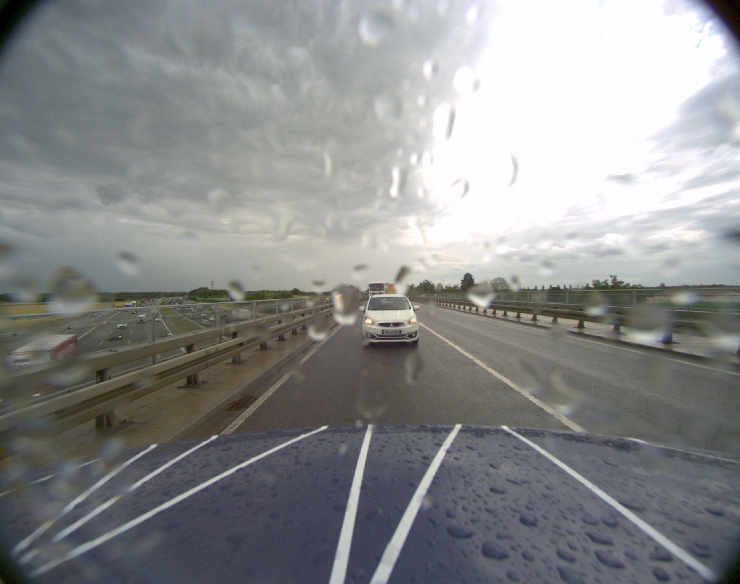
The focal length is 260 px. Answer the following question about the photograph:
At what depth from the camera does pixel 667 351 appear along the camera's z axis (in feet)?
20.2

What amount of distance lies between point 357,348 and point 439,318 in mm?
8919

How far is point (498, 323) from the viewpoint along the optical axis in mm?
12274

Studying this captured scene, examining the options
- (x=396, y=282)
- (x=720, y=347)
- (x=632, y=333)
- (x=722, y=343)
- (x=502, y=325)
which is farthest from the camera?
(x=396, y=282)

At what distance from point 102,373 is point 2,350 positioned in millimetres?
1120

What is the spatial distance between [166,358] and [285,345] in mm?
4613

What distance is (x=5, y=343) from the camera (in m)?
2.76

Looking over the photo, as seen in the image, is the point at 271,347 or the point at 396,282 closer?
the point at 271,347

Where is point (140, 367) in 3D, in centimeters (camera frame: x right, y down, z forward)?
(-286, 90, 322)

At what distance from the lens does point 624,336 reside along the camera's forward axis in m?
7.94

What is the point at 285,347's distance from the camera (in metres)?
7.83

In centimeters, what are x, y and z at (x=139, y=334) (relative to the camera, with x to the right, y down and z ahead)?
(-392, 66, 439)

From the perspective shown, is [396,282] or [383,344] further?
[396,282]

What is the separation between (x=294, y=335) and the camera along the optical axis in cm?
939

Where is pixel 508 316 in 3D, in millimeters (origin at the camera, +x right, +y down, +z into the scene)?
(7718, 1193, 14665)

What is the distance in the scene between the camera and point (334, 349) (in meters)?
7.74

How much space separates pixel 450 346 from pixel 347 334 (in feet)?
14.2

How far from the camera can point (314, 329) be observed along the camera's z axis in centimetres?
1172

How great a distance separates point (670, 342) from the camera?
275 inches

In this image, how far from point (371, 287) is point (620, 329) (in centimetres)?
3313

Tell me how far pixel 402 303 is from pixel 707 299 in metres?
9.48

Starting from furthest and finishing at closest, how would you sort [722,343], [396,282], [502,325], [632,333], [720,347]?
[396,282]
[502,325]
[632,333]
[720,347]
[722,343]

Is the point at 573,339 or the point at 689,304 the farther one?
the point at 689,304
